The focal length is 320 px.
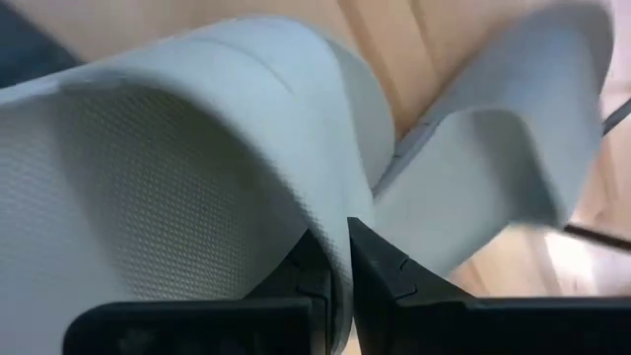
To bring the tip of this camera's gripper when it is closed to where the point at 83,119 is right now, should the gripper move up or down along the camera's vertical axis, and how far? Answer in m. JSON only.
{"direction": "up", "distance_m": 0.038}

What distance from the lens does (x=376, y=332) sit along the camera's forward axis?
7.0cm

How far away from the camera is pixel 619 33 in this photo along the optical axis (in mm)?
256

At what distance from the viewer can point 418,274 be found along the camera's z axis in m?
0.067

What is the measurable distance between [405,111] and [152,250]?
0.511 ft

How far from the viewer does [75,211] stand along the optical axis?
11.4 centimetres

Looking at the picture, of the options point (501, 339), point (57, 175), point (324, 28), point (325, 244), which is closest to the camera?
point (501, 339)

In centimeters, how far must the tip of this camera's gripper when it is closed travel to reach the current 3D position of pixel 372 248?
2.9

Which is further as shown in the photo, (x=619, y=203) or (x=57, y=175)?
(x=619, y=203)

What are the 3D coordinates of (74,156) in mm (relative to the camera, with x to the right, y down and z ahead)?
(-83, -7, 109)

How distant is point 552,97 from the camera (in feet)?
0.570

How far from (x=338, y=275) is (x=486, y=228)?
167 mm

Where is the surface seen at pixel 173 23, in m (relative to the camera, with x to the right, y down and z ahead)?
(-0.063, -0.069, 0.142)

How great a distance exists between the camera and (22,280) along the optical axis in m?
0.108

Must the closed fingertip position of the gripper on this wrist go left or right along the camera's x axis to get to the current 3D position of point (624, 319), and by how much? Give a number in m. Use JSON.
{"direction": "right", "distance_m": 0.022}

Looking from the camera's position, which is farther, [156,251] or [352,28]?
[352,28]

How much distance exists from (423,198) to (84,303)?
0.166 metres

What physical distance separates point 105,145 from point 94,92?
19 millimetres

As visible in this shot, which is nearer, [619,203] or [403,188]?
[403,188]

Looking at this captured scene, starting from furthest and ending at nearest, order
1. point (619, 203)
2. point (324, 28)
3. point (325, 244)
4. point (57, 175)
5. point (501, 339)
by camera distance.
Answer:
point (619, 203)
point (324, 28)
point (57, 175)
point (325, 244)
point (501, 339)

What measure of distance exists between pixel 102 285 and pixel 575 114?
0.836ft

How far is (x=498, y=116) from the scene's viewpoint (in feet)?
0.549

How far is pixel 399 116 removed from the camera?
19.6 centimetres

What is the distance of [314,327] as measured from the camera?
1.50 inches

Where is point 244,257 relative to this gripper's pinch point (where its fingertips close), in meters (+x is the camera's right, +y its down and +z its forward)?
(-0.040, 0.015, 0.022)

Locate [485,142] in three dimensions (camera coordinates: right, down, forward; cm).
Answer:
(9.7, -2.0, 18.0)

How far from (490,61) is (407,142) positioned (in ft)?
0.244
